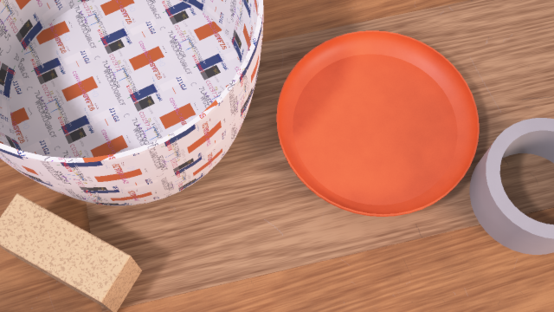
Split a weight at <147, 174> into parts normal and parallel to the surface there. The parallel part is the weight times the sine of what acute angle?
86 degrees
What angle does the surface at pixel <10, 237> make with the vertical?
90 degrees
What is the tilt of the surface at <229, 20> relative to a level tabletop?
79 degrees
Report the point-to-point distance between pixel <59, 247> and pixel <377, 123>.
27 cm
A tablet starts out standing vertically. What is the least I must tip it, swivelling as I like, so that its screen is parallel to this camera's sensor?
68 degrees
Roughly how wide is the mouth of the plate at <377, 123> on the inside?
16 cm
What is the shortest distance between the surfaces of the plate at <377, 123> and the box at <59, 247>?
14 cm
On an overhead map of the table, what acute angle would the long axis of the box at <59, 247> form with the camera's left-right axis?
28 degrees
